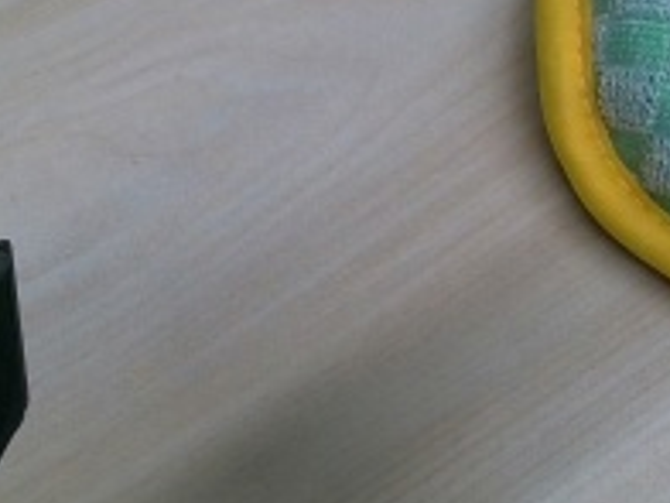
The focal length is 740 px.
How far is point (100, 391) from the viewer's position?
14.1cm

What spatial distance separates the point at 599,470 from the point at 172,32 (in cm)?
12.8

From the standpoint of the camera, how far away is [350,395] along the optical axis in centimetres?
14.5

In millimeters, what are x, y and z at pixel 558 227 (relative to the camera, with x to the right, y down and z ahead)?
(47, -5, 159)

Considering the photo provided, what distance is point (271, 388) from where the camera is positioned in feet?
0.473

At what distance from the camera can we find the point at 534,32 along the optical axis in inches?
6.19

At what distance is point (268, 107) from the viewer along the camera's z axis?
0.161 meters

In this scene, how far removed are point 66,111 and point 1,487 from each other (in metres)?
0.077

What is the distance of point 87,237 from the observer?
14.9cm

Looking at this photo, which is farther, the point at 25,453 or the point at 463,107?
the point at 463,107

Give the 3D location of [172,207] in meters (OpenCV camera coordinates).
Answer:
(-0.034, -0.009, 0.153)

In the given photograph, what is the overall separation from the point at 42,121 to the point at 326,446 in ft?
0.296

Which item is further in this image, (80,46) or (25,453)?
(80,46)

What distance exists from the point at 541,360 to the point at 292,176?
6.3cm

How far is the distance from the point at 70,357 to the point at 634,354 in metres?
0.112

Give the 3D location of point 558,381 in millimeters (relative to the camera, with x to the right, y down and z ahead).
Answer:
(44, 26, 149)

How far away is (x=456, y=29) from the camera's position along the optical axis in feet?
0.559

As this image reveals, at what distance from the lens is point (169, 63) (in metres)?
0.162

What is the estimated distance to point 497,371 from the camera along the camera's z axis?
14.9cm

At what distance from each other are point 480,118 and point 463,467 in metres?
0.074
